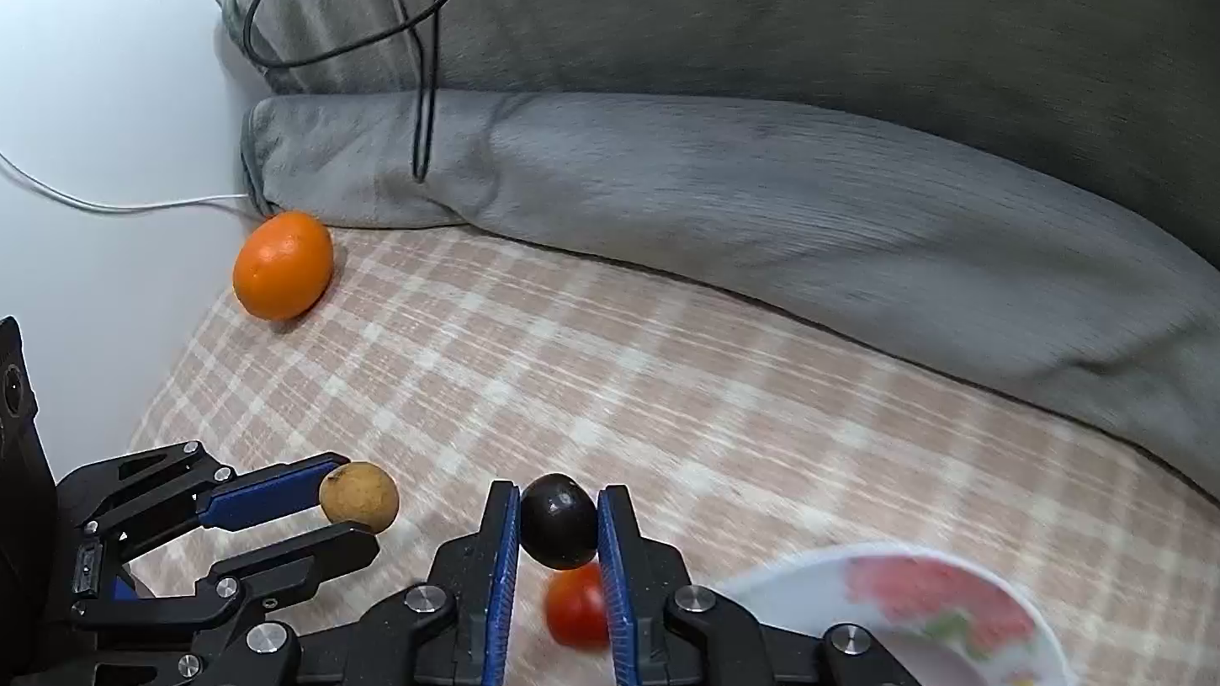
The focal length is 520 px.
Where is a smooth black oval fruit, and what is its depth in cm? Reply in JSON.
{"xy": [559, 534], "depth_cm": 12.0}
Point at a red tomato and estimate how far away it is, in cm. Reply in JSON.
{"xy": [574, 598], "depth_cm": 15.6}
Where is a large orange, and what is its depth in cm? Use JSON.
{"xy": [284, 263], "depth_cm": 28.5}
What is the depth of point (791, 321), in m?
0.208
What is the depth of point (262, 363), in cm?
31.0
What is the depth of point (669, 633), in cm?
7.4
